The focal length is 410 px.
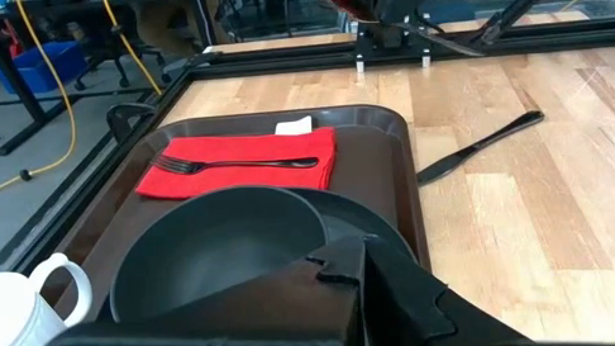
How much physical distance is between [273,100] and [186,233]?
1.146ft

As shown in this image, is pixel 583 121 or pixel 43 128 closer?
pixel 583 121

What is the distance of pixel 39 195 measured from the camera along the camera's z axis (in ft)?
6.674

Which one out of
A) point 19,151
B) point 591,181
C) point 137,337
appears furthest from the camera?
point 19,151

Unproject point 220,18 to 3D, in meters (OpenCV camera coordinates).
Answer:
(-0.505, -0.896, 2.402)

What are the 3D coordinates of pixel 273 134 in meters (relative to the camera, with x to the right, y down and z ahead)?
(-0.043, -0.048, 0.527)

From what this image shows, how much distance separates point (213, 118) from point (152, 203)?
0.159 meters

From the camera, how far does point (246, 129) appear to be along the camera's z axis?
1.822 ft

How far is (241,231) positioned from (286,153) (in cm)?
17.4

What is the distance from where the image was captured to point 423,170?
0.445 m

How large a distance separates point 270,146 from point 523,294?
0.316 metres

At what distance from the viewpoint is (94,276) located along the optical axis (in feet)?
1.260

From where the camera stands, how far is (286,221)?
0.317 meters

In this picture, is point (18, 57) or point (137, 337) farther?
point (18, 57)

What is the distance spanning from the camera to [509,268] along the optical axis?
1.081ft

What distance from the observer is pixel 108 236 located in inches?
16.87

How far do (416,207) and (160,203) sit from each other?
28.0cm

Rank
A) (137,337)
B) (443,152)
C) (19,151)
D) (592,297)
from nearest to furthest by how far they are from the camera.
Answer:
(137,337)
(592,297)
(443,152)
(19,151)

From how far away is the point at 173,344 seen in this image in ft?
0.114

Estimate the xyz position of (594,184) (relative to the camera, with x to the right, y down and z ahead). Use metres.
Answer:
(0.279, 0.011, 0.393)

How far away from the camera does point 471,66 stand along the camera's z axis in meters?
0.636

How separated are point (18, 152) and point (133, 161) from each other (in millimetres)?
2467

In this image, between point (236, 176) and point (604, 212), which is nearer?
point (604, 212)
